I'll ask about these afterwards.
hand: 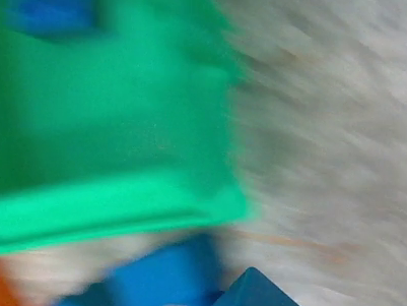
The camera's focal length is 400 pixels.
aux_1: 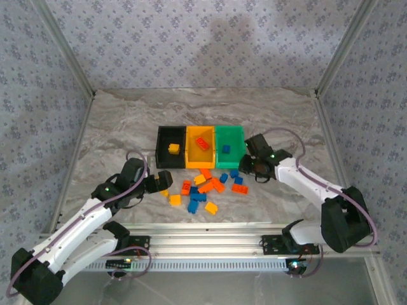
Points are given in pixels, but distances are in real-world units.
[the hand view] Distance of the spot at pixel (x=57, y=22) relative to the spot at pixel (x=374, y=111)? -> 127 millimeters.
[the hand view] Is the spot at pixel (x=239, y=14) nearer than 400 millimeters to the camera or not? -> Yes.
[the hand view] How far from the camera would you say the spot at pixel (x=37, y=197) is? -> 141 millimeters.
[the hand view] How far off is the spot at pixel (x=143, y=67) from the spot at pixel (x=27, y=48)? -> 60 millimeters.
